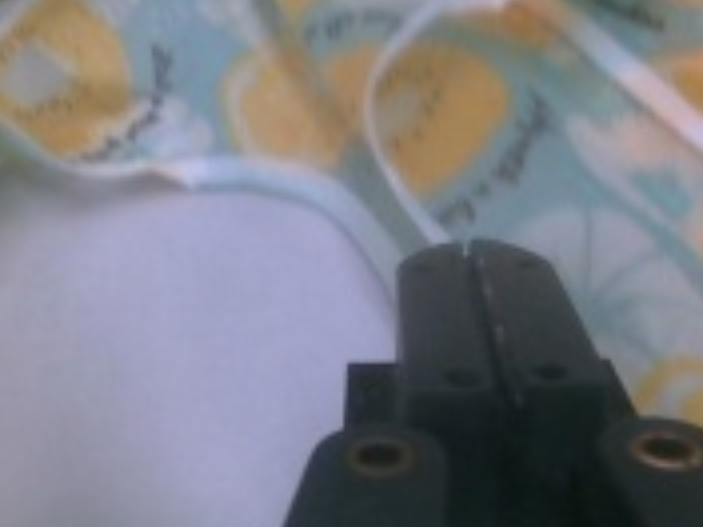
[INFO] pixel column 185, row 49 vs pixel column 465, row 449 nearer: Pixel column 465, row 449.
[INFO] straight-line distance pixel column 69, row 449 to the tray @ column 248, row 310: No tray in this image.
